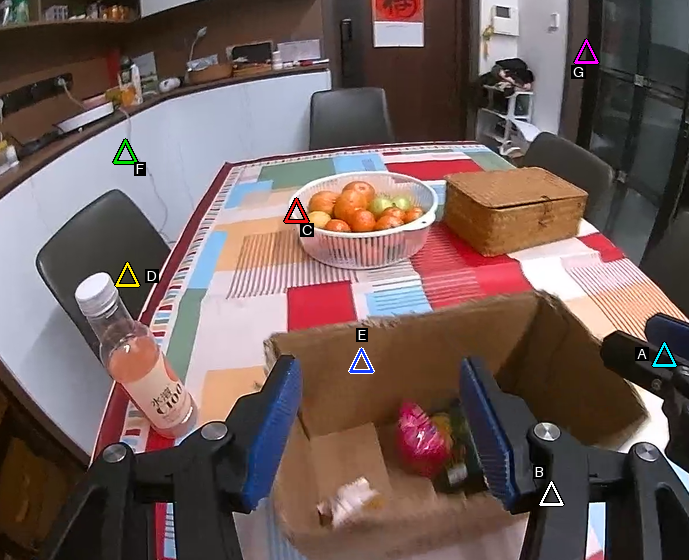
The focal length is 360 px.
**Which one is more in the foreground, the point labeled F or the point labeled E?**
the point labeled E

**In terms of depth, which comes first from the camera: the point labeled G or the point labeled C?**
the point labeled C

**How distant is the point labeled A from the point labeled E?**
roughly 21.5 centimetres

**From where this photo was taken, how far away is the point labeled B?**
roughly 5.2 centimetres

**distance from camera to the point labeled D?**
roughly 75.9 centimetres

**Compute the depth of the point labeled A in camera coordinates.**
roughly 9.7 centimetres

